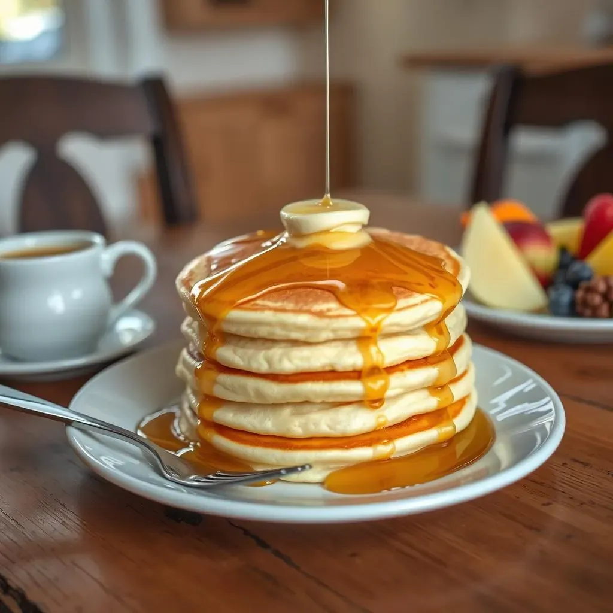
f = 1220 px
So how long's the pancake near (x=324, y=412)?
12.1 cm
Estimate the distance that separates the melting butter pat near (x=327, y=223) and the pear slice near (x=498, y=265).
21.1 cm
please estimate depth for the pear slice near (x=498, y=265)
72.8 cm
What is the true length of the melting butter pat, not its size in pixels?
3.8 cm
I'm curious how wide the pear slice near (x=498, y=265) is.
3.6 cm
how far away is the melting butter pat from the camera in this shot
54.5 cm
